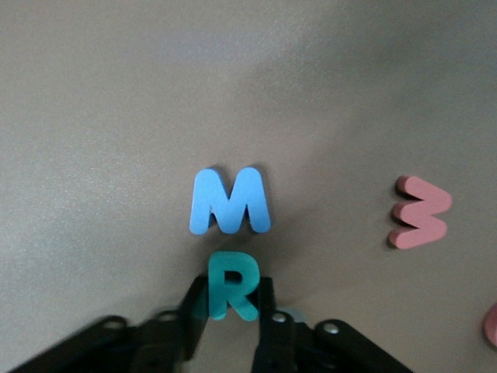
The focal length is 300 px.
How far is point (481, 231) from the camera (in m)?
0.152
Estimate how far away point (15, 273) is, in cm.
15.1
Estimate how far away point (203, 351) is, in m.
0.160
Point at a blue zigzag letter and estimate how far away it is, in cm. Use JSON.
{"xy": [210, 200], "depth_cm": 14.0}
